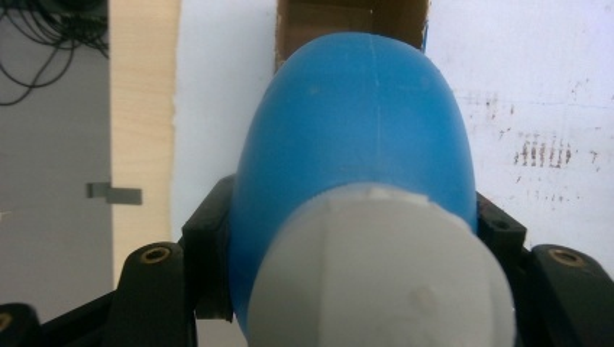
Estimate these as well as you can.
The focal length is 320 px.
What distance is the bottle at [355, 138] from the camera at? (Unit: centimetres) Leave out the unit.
8.3

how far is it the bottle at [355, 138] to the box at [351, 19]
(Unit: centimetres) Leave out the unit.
31.9

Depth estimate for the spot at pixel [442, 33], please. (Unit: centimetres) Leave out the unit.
36.8

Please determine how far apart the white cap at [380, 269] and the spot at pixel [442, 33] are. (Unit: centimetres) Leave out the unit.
38.6

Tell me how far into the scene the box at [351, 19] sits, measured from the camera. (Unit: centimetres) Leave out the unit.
35.4

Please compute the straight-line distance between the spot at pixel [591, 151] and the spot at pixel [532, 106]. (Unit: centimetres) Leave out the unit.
9.9

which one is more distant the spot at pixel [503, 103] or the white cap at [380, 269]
spot at pixel [503, 103]

